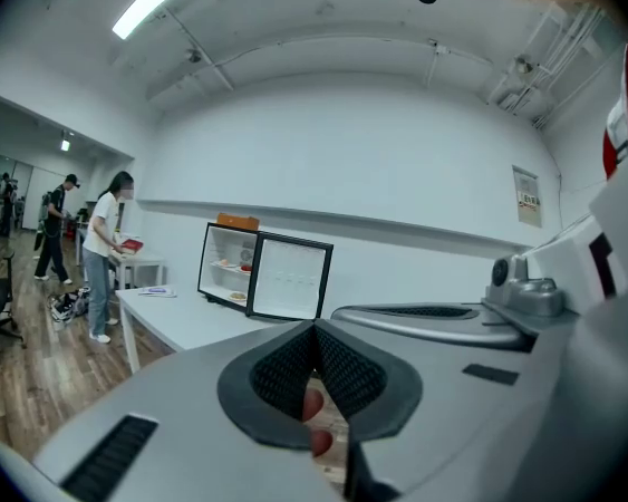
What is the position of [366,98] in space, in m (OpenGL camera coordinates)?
(0.510, 1.429, -1.196)

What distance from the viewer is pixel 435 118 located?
1.066m

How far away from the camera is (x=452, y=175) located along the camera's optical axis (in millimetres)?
1053

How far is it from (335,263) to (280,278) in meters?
0.577

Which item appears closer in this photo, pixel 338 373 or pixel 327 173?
pixel 338 373

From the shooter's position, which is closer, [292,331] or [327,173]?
[292,331]

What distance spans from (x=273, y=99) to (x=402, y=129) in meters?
1.370

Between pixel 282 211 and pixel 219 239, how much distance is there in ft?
1.971

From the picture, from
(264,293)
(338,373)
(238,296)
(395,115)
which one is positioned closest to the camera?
(338,373)

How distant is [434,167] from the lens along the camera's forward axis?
1.085m

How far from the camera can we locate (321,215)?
133.5cm

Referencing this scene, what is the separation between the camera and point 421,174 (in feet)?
3.640

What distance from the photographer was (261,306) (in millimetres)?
861

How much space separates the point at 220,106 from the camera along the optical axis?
1546 millimetres

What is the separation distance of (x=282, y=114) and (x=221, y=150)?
2.511 feet

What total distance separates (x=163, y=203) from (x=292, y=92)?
7.239ft

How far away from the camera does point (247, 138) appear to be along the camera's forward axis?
1434mm

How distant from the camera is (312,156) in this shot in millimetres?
1290

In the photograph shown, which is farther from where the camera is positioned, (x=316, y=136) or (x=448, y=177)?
(x=316, y=136)

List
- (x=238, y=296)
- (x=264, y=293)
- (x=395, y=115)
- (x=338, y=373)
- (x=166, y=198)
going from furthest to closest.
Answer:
(x=166, y=198), (x=395, y=115), (x=238, y=296), (x=264, y=293), (x=338, y=373)

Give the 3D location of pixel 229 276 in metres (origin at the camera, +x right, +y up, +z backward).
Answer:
(-0.625, -0.193, -1.163)

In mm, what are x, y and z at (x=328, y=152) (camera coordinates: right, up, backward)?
(125, 822, -1262)

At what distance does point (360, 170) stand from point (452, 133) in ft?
3.166
